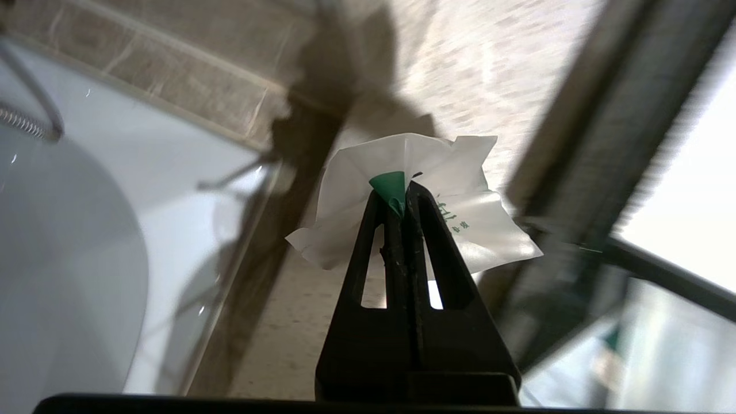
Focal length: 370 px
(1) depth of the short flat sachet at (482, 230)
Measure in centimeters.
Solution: The short flat sachet at (482, 230) sits about 14.1 cm away.
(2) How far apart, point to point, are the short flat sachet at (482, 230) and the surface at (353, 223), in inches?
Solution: It's about 1.9 in.
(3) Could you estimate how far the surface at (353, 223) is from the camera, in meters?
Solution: That's 0.141 m.
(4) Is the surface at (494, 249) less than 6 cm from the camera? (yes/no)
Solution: no
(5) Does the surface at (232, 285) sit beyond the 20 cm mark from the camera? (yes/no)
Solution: yes
